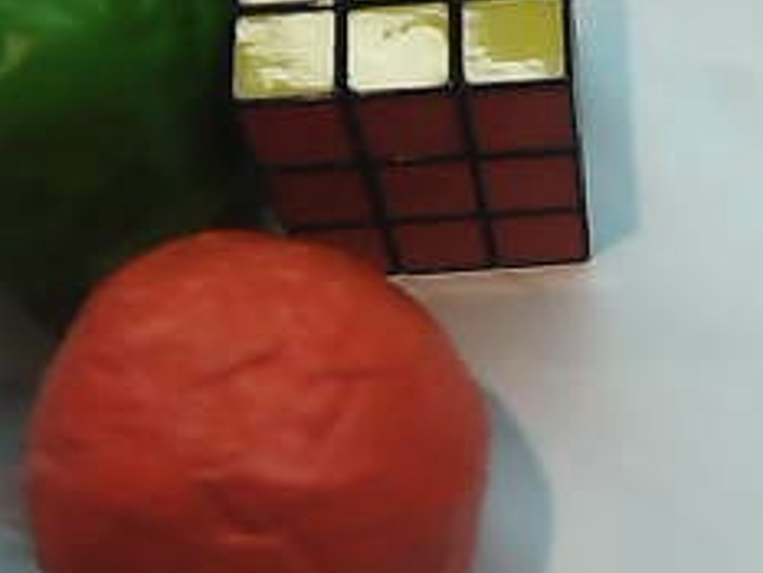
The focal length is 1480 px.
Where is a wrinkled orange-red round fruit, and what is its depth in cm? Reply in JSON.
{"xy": [260, 427], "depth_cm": 20.8}
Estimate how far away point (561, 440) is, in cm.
28.0
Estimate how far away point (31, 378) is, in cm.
29.3
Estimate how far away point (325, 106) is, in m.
0.244
